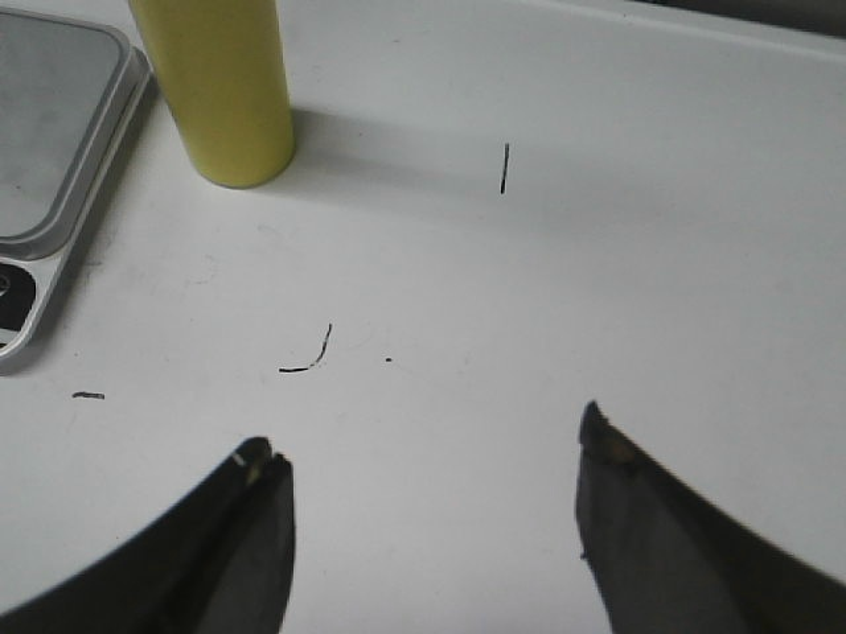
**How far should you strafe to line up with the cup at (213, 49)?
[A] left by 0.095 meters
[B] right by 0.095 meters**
A

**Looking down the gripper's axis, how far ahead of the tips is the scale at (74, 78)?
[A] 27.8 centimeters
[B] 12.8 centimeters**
A

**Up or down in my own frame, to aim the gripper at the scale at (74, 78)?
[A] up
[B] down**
A

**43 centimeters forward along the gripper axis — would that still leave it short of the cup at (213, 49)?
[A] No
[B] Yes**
A

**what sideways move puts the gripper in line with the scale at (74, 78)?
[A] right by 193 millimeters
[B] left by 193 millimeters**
B

